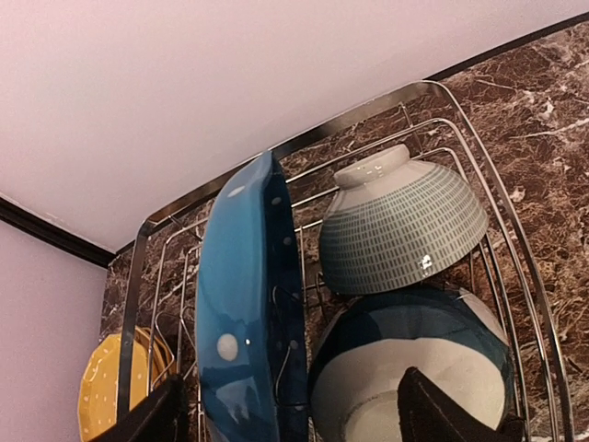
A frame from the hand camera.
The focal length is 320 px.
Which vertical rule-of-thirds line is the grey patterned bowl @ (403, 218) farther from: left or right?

Left.

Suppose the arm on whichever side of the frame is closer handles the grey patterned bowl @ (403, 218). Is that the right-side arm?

Yes.

